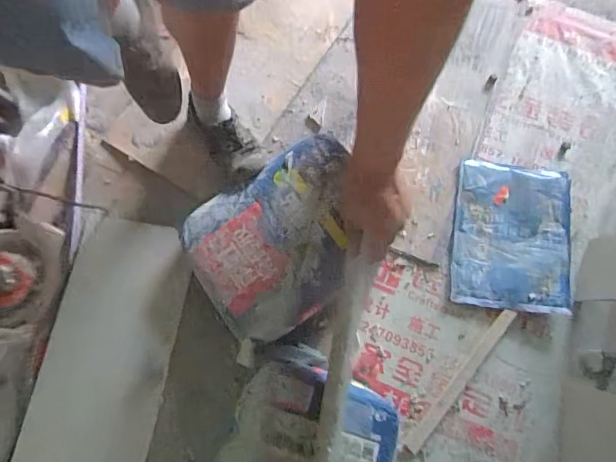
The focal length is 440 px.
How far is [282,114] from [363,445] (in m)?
0.736

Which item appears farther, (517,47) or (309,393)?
(517,47)

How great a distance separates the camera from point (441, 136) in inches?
40.98

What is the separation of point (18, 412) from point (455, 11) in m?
1.058

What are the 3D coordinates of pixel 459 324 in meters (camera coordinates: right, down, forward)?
(0.320, 0.198, 0.919)

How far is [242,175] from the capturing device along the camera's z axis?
0.946 meters

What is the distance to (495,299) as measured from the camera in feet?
3.025

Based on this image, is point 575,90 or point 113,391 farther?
point 575,90

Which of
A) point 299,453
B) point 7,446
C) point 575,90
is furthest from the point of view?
point 575,90

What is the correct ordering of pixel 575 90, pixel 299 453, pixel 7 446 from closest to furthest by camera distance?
pixel 299 453 → pixel 7 446 → pixel 575 90

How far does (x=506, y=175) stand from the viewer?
100.8cm

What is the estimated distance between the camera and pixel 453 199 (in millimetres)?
993

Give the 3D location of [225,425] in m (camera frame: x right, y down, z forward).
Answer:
(-0.157, 0.370, 0.841)

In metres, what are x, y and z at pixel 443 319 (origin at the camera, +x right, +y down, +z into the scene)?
(0.287, 0.188, 0.925)

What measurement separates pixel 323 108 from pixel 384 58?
0.733 meters

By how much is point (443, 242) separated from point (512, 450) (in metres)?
0.432

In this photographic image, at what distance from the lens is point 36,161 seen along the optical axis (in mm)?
962

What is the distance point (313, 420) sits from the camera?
80.2 cm

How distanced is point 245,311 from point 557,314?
25.13 inches

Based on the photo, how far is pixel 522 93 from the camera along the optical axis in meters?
1.060

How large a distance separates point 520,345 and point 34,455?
100.4 cm

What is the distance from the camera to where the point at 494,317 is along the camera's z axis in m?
0.917

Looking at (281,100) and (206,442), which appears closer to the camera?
(206,442)
